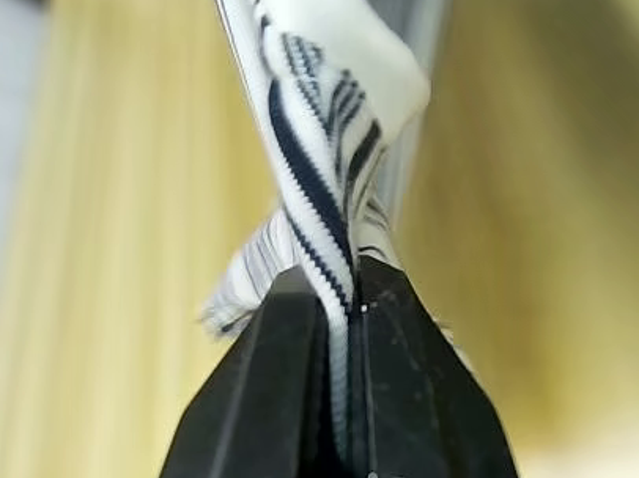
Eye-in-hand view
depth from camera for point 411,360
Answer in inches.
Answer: It's about 2.4 inches away.
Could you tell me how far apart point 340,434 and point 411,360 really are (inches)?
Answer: 0.5 inches or so.
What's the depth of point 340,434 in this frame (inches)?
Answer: It's 2.4 inches away.
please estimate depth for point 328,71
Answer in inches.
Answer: Estimated at 3.0 inches.
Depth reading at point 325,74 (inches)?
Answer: Close to 3.0 inches.
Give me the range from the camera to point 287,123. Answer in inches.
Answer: Close to 2.8 inches.
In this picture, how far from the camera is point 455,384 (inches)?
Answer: About 2.4 inches from the camera.
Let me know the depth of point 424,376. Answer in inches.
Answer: Around 2.3 inches.
